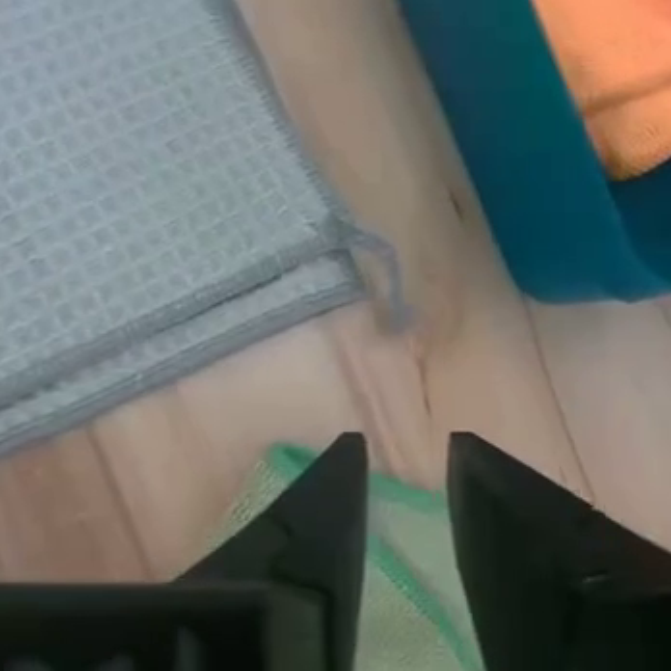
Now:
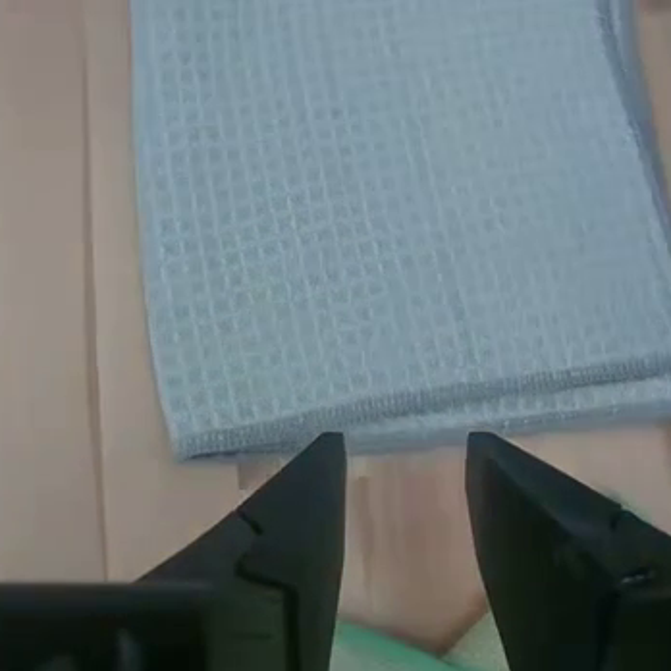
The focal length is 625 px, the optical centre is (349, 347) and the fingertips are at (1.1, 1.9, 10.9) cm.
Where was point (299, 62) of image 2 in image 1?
out of view
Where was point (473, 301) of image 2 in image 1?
[54, 248]
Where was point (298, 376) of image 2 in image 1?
out of view
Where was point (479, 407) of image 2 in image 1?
[99, 368]
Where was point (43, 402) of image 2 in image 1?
out of view
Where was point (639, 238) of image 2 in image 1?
[236, 117]
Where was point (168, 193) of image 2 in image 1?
out of view
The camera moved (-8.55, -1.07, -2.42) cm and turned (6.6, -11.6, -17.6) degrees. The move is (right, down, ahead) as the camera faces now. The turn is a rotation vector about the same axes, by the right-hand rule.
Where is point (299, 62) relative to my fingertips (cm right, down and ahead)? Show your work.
In image 1: out of view, so can't triangulate
Depth ≈ 23.7 cm
Right of the camera = (x − centre x) × depth ÷ focal length = (299 − 349) × 23.7 ÷ 625 = -1.9 cm
Down from the camera = (y − centre y) × depth ÷ focal length = (62 − 347) × 23.7 ÷ 625 = -10.8 cm
Offset = (right, down, depth) − fingertips = (-1.9, -10.8, 23.7) − (1.1, 1.9, 10.9) = (-3.0, -12.7, 12.8) cm
Is that point where the fingertips would close? no
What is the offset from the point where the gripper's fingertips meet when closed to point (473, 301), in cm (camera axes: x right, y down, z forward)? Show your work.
In image 1: (54, 248)
Lens distortion: small
Without the rotation = (54, 248) rotated by (-6.6, 11.6, 17.6) degrees = (228, 265)
Disparity in x = 228 − 473 = -245 px
Pixels from centre = 228 − 349 = -121 px
Depth = (focal length × move right − pixels from centre × move ahead) ÷ disparity = (625 × (-8.55) − (-121) × (-2.42)) ÷ (-245) = (-5343.75 − 292.82) ÷ (-245) = -5636.57 ÷ (-245) = 23.0 cm
Right of the camera = (x − centre x) × depth ÷ focal length = (473 − 349) × 23.0 ÷ 625 = 4.6 cm
Down from the camera = (y − centre y) × depth ÷ focal length = (301 − 347) × 23.0 ÷ 625 = -1.7 cm
Offset = (right, down, depth) − fingertips = (4.6, -1.7, 23.0) − (1.1, 1.9, 10.9) = (3.5, -3.6, 12.1) cm
Is that point where the fingertips would close? no
